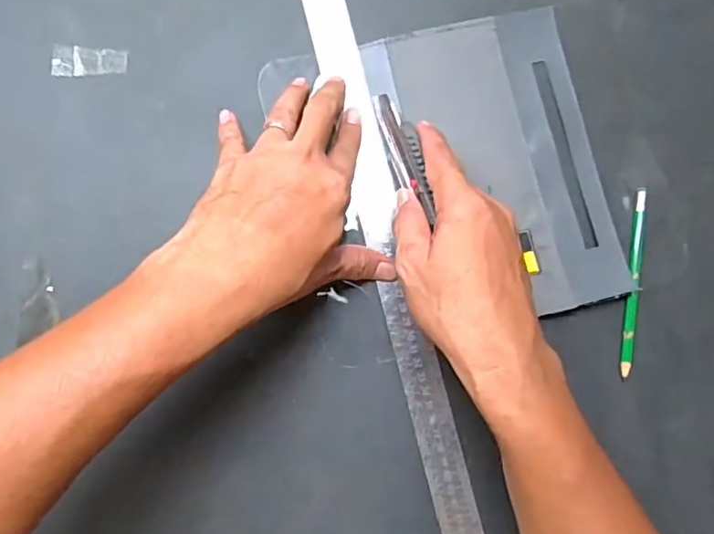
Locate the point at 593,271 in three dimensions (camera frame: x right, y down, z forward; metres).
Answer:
(0.167, 0.003, 0.390)

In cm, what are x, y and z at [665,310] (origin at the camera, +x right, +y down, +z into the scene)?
(22.4, 3.2, 39.5)

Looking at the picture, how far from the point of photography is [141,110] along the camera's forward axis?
1.294ft

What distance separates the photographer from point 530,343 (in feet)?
0.977

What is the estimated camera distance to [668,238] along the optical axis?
397 millimetres

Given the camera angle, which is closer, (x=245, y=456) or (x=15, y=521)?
(x=15, y=521)

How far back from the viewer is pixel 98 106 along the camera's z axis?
39.3cm

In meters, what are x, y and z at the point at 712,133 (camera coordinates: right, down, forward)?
(0.268, -0.101, 0.412)

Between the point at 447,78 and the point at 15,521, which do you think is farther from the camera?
the point at 447,78

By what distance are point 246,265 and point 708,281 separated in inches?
13.28

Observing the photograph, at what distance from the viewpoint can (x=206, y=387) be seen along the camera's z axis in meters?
0.393

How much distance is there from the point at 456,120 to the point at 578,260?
13.3 cm

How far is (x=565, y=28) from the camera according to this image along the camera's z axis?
417 millimetres

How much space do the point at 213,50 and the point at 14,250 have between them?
7.35 inches

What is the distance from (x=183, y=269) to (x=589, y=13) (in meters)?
0.354

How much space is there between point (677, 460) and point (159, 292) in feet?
1.196

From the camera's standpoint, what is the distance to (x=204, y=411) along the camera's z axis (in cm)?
39.3

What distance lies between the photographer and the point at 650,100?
0.414 m

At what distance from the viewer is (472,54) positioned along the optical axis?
40.9 cm

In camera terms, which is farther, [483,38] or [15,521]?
[483,38]
